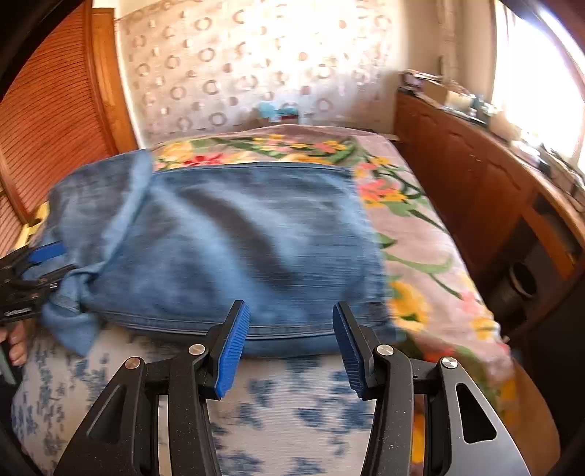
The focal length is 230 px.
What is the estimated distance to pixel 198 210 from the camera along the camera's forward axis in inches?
10.00

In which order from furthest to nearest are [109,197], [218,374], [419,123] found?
[419,123] > [109,197] > [218,374]

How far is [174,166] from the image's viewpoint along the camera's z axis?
3.187ft

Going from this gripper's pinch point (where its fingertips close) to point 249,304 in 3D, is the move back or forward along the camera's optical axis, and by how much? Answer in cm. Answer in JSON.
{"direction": "forward", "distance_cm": 4.7}

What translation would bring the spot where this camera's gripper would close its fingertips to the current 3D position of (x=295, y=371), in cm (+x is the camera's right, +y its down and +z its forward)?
(0.1, 5.2, 2.2)

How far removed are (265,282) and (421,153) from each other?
161.6cm

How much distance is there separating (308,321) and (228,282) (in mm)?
74

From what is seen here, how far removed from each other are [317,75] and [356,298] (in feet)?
6.13

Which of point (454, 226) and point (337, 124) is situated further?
point (337, 124)

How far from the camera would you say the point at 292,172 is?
312 millimetres

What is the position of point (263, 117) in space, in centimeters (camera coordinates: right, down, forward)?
(-23.0, -105.0, 156.2)

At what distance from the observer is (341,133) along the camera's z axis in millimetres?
1157

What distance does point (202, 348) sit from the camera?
0.248 feet

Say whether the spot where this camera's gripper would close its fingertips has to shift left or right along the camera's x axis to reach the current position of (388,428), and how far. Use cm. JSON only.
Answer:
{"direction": "right", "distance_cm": 2.4}

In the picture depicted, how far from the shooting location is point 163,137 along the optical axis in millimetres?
1689

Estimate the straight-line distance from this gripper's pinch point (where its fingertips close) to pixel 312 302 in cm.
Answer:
5.6

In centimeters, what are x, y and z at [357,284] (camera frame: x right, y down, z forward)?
(5.7, 2.9, 19.2)

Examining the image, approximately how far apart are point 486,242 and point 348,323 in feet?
3.91

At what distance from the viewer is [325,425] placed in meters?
0.12

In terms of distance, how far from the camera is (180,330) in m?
0.15

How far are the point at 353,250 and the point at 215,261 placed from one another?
13.3cm

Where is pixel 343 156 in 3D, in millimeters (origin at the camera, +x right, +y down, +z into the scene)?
(237, -440, 980)

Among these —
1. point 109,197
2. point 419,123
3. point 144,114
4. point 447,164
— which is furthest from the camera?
point 144,114

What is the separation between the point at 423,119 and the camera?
118.4 centimetres

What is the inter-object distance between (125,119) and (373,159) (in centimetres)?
206.9

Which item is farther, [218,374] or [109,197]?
[109,197]

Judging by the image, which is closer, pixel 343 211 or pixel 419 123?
pixel 343 211
